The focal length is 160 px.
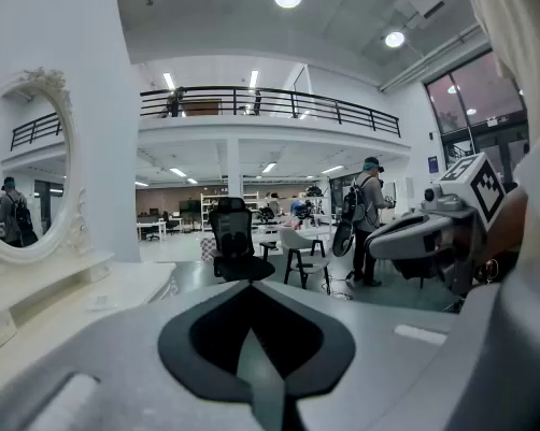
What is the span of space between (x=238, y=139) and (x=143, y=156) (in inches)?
108.88

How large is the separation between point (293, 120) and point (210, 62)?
3339 millimetres

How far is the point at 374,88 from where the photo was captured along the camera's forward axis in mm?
4411

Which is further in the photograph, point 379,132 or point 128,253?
point 379,132

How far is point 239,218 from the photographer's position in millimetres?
1903

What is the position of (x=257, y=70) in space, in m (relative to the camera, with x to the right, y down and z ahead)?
(-0.276, -4.576, 3.972)

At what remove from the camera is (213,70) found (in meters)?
3.707

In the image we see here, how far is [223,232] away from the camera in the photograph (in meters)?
1.793

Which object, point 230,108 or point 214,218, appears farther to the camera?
point 230,108

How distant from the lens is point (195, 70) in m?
3.556

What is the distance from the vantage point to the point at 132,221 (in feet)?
3.382

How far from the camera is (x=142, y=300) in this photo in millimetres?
432

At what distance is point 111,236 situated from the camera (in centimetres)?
74.7

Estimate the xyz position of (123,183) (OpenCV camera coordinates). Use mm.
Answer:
(-1061, -218, 886)

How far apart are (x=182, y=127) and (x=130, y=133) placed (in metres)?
2.106

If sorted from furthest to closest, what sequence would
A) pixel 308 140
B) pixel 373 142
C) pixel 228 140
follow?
1. pixel 373 142
2. pixel 308 140
3. pixel 228 140

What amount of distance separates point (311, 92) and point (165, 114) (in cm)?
385.8

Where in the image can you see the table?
(69, 289)
